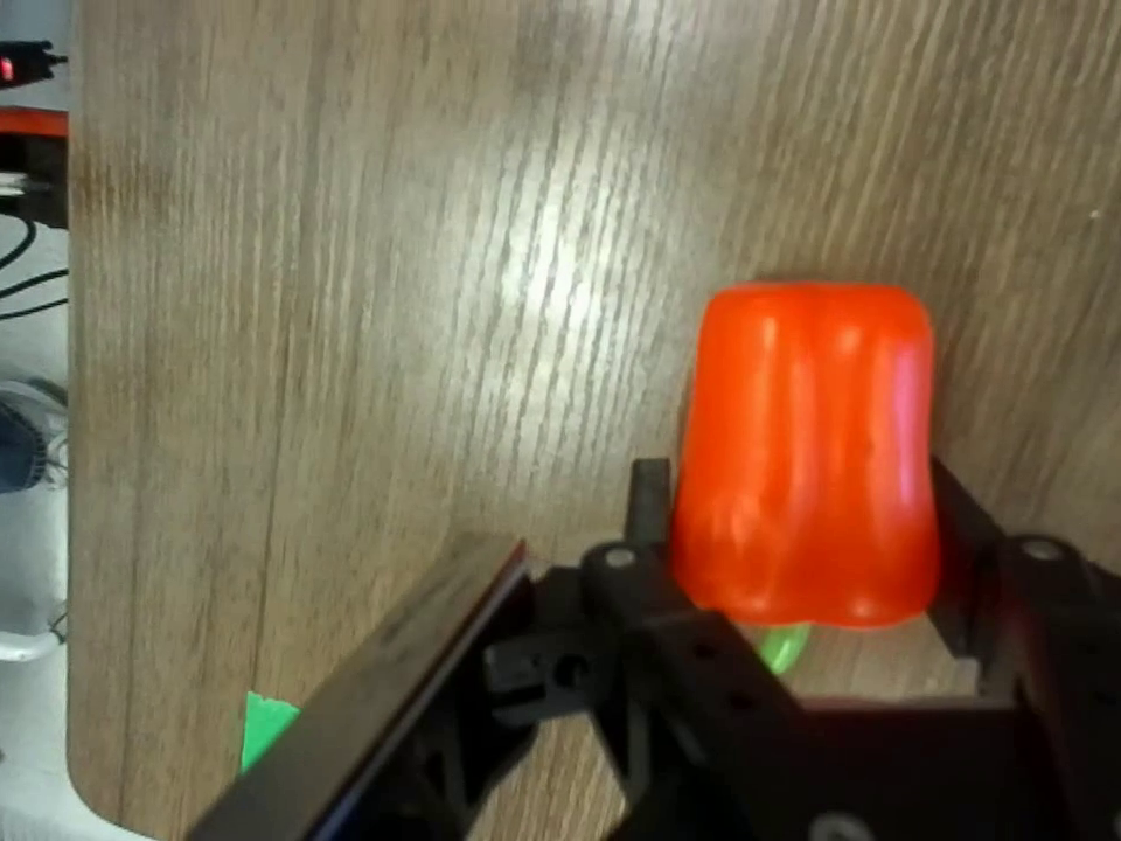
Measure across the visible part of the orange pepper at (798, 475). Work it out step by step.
True size: about 4.2 cm
Opposite edges: (678, 478), (930, 473)
Size in the image = sqrt((930 - 678)^2 + (478 - 473)^2) = 252 px
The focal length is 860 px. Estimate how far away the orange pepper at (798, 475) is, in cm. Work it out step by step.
Distance from the camera = focal length * true size / size in the image = 860 * 4.2 / 252 = 14.3 cm
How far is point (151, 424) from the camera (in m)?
0.215
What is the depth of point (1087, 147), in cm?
16.2
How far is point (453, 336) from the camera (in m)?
0.196
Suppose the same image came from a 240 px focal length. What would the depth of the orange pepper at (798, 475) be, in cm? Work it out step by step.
Distance from the camera = focal length * true size / size in the image = 240 * 4.2 / 252 = 4.0 cm
